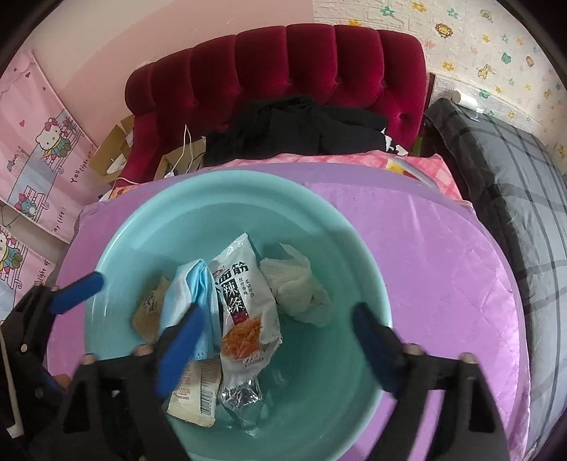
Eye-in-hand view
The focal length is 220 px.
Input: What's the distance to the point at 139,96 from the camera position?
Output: About 61.4 centimeters
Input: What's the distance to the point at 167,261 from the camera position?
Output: About 22.1 centimeters
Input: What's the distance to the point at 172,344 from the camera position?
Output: About 8.1 centimeters
